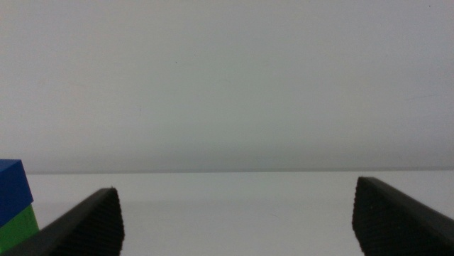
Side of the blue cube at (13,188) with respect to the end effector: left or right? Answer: left
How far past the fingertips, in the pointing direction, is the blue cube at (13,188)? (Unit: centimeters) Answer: 18
